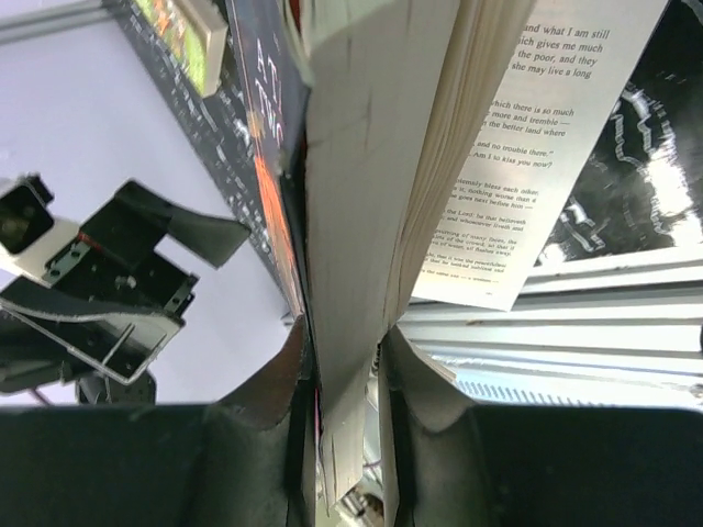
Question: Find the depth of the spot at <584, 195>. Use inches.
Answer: The camera is 12.2 in from the spot at <584, 195>.

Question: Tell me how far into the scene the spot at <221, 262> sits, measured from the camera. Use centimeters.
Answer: The spot at <221, 262> sits about 35.9 cm away.

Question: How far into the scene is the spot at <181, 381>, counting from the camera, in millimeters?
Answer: It's roughly 858 mm from the lens.

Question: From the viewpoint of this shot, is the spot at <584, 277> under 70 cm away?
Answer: Yes.

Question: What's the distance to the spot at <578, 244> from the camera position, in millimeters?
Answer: It's roughly 333 mm from the lens.

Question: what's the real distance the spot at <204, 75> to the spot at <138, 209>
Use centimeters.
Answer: I get 33.4 cm.

